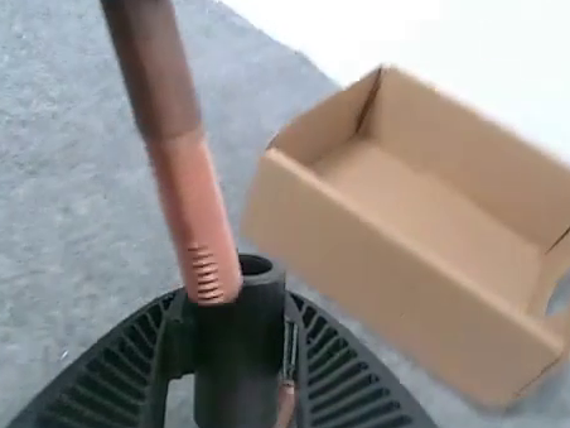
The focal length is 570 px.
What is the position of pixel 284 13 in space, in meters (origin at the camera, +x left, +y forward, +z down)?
(0.001, 0.562, -0.199)

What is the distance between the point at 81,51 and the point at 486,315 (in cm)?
34.7

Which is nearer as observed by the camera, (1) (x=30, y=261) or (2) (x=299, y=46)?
(1) (x=30, y=261)

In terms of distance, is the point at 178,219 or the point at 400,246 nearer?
the point at 178,219

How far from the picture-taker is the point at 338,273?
334mm

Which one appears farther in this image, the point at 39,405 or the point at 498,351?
the point at 498,351

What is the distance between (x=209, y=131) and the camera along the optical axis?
42.2 cm

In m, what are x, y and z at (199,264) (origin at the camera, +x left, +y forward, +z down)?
(0.017, 0.116, 0.010)

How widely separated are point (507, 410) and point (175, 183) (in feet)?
0.972

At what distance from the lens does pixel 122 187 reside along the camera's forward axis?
0.355m

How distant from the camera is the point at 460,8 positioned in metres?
0.464

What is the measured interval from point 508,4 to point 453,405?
0.982 ft

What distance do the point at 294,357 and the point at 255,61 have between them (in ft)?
1.452

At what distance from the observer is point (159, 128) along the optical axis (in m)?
0.101

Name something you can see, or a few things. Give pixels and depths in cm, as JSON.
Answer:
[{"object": "black sleeve", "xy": [236, 341], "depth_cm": 12.1}, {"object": "bolt", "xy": [173, 140], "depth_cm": 10.3}]

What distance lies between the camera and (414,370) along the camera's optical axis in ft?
1.096

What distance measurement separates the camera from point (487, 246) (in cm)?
43.8

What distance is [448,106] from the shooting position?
44.6 cm
